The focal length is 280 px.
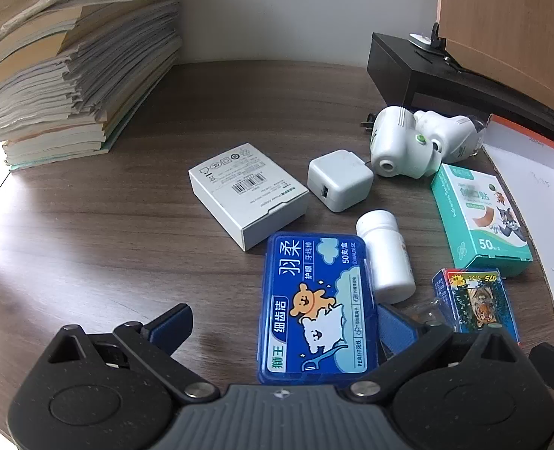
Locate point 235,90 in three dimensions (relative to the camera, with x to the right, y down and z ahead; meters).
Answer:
(-0.058, -0.189, 0.358)

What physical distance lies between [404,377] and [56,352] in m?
0.109

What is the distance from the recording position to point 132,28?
0.842ft

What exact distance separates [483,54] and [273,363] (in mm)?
445

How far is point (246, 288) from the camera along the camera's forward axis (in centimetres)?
17.8

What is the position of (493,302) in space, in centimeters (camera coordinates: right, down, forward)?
(15.2, 5.2, 14.8)

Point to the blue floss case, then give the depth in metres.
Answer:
[315, 308], 0.137 metres

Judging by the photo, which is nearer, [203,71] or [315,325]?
[315,325]

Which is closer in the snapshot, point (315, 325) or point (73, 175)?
point (315, 325)

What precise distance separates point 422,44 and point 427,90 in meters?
0.137

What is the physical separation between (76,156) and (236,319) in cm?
28.4

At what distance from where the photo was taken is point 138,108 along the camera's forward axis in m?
0.336

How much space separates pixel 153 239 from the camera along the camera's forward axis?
20.1 cm

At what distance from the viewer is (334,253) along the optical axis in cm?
15.7

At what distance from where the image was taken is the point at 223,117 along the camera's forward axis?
0.308 m

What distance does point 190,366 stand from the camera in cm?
14.5

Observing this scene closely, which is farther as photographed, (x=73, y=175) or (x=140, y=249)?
(x=73, y=175)

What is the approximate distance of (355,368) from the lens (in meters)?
0.116
